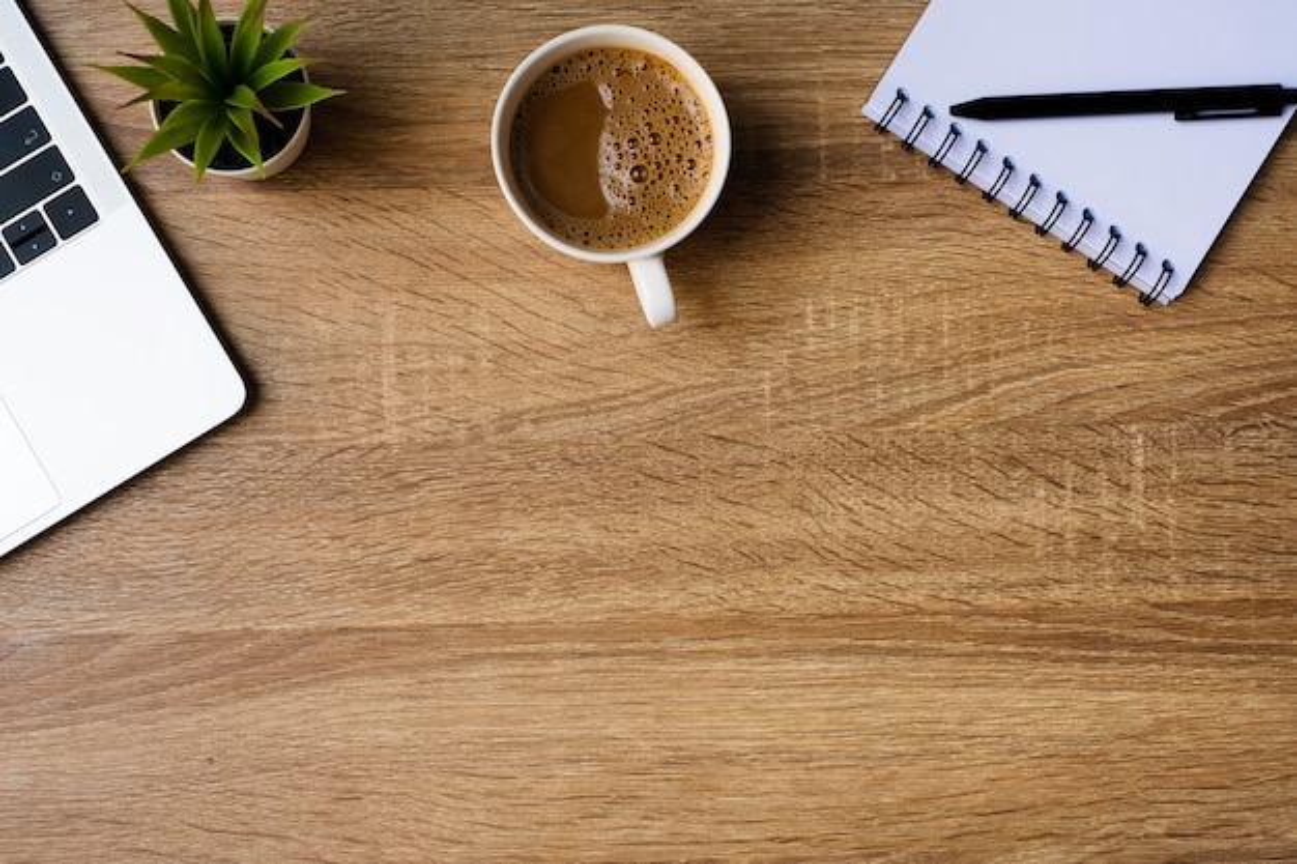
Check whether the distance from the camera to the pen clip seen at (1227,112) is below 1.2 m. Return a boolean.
True
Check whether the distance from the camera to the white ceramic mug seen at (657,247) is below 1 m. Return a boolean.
True
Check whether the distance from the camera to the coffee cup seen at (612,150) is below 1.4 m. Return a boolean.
True
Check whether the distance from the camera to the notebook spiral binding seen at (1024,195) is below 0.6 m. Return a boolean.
False
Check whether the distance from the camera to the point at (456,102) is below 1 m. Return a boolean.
True
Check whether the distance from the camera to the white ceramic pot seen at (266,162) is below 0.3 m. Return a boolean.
False
